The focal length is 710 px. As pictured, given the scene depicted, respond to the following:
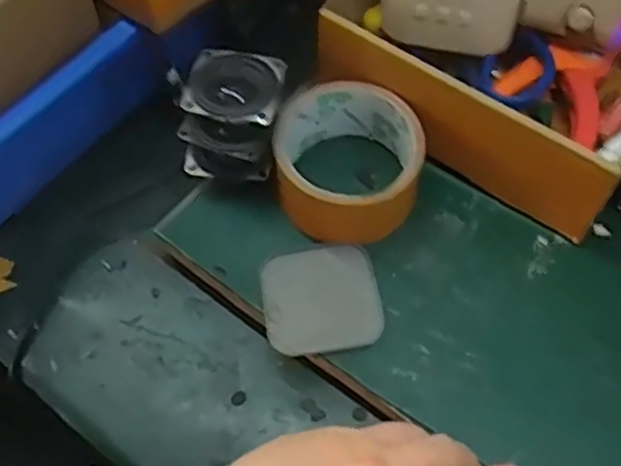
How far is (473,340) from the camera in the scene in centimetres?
39.5

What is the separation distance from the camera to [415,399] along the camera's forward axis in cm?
37.8

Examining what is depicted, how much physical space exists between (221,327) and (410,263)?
120 mm

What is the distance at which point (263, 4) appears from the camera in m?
0.530

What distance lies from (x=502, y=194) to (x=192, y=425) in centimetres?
22.9

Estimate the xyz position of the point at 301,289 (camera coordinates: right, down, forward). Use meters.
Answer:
(-0.005, 0.032, 0.408)

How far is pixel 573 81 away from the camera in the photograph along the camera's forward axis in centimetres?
44.4

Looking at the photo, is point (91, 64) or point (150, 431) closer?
point (150, 431)

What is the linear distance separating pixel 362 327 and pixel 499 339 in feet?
0.253

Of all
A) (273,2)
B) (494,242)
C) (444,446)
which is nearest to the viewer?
(444,446)

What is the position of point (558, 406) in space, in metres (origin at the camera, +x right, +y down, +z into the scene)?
(0.132, 0.092, 0.377)

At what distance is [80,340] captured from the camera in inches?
16.79

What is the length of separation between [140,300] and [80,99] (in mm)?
131

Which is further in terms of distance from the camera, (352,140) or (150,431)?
(352,140)

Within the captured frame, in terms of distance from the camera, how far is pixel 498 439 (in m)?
0.369

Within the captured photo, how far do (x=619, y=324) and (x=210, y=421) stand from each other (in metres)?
0.236

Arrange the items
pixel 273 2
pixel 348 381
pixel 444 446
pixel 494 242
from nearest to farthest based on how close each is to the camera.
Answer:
1. pixel 444 446
2. pixel 348 381
3. pixel 494 242
4. pixel 273 2

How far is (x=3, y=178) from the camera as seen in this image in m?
0.435

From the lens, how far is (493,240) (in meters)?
0.426

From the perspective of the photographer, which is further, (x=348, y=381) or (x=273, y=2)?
(x=273, y=2)

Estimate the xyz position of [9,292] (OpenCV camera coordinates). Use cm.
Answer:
(-18.6, 3.6, 44.7)

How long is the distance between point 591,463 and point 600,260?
0.120 metres

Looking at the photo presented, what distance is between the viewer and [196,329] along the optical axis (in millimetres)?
431
